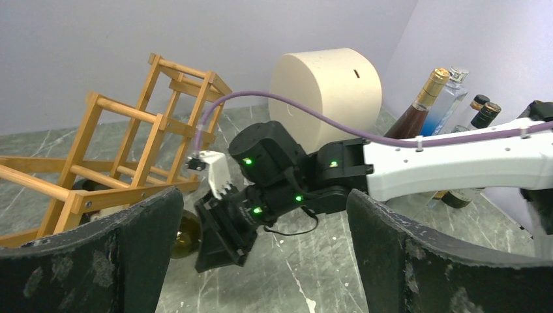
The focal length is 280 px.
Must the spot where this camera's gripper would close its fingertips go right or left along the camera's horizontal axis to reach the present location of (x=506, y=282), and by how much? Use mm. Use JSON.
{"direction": "right", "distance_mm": 48}

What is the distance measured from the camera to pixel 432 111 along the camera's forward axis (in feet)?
1.909

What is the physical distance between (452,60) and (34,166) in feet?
3.262

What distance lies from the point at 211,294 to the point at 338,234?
0.905 ft

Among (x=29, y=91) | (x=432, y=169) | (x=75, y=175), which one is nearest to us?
(x=432, y=169)

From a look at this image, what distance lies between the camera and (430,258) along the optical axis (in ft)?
0.236

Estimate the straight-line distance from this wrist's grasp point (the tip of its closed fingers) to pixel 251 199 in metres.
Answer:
0.230

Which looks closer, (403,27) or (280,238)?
(280,238)

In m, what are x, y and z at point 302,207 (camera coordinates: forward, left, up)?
(0.387, -0.037, -0.067)

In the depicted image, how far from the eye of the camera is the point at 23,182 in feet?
0.955

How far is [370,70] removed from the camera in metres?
0.619

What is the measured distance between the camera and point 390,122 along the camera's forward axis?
948mm

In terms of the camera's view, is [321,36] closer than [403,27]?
Yes

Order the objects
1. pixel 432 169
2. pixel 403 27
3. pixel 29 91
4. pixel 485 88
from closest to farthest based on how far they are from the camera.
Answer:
pixel 432 169 → pixel 29 91 → pixel 485 88 → pixel 403 27

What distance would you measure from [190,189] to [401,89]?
806mm

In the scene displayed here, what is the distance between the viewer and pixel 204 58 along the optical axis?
2.345 feet

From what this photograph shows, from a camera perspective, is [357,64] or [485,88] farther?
[485,88]

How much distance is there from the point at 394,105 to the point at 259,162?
0.859 metres

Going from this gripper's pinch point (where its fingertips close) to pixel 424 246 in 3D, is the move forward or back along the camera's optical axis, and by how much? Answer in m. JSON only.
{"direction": "back", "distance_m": 0.074}

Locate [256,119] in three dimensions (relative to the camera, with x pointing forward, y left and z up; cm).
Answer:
(82.9, 5.6, 11.6)

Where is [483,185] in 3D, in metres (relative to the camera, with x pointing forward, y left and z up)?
(0.292, -0.218, -0.028)

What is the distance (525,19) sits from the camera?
0.661 m

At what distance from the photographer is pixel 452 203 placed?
699mm

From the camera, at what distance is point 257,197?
14.56 inches

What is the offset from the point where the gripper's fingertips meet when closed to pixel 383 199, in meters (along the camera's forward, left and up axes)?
(0.173, -0.129, -0.030)

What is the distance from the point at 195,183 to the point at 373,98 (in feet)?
1.396

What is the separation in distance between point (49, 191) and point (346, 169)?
316 mm
